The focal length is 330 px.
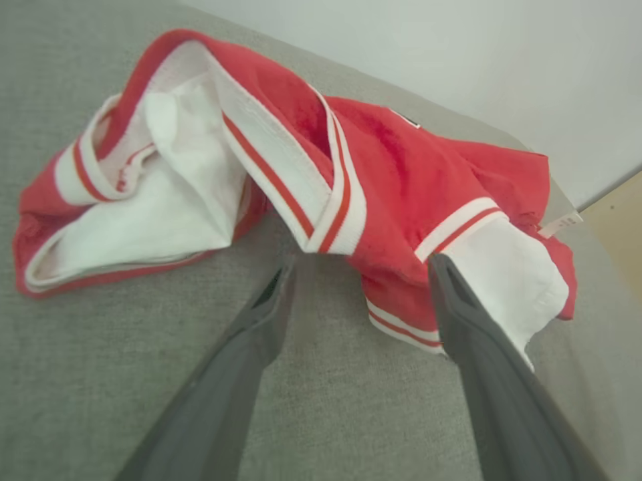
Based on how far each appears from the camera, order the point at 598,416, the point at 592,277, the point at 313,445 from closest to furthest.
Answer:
1. the point at 313,445
2. the point at 598,416
3. the point at 592,277

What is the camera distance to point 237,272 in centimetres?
17.7

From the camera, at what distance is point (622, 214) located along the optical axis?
3.324ft

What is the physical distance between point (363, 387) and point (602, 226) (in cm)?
135.3

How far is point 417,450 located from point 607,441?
0.212 m

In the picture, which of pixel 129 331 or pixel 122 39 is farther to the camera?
pixel 122 39

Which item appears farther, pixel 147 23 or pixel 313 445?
pixel 147 23

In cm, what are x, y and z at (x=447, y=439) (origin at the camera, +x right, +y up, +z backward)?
(7.4, -11.8, -17.7)

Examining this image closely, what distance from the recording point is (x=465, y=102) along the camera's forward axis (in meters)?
0.653

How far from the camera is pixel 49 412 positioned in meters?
0.118

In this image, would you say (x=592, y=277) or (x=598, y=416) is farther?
(x=592, y=277)

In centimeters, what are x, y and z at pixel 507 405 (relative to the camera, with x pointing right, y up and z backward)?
(3.6, -3.2, -5.7)

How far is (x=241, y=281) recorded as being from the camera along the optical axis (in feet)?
0.575

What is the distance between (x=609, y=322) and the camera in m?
0.344

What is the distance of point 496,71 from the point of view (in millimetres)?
611

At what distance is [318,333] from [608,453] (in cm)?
27.8

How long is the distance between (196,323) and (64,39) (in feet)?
0.728

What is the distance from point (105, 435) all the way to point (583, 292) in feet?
1.500

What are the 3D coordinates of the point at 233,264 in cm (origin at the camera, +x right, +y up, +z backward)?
(-4.6, -1.3, -17.9)

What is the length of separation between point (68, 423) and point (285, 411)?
3.20 inches

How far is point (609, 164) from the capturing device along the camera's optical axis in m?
0.901

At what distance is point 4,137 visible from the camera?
0.552 ft

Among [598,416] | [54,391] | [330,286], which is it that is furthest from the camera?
[598,416]
